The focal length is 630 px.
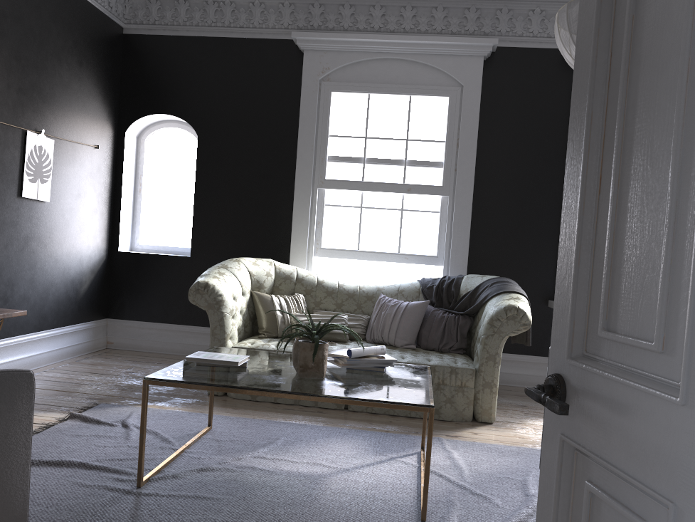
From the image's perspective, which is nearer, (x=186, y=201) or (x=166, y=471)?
(x=166, y=471)

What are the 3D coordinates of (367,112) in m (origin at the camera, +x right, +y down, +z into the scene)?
(0.21, -1.54, 6.58)

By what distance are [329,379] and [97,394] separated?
2.46 meters

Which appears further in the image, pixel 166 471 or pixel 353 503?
pixel 166 471

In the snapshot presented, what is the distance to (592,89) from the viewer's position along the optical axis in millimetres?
1345

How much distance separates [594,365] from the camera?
4.16 feet

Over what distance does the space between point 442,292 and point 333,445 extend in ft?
7.34

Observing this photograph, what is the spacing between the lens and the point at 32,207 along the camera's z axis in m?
5.55

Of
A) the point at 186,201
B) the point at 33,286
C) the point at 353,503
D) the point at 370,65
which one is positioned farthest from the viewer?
the point at 186,201

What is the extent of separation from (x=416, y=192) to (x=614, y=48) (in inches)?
205

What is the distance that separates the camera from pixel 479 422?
4.93 m

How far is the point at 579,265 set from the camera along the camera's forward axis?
135 cm

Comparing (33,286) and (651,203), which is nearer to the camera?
(651,203)

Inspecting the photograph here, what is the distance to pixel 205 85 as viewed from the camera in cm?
687

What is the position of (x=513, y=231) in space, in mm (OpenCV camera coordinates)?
(1715, -300, 6505)

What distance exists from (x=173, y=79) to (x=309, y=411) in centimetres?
405

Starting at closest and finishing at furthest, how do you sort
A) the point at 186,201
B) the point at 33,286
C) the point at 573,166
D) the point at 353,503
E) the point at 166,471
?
the point at 573,166, the point at 353,503, the point at 166,471, the point at 33,286, the point at 186,201

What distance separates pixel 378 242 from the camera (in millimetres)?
6634

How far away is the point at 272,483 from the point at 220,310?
208cm

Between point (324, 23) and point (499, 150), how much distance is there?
2263mm

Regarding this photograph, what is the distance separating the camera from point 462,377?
4922 millimetres

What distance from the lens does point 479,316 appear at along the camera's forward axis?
17.8ft

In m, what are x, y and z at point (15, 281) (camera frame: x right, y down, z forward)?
(-2.84, 0.18, 5.38)
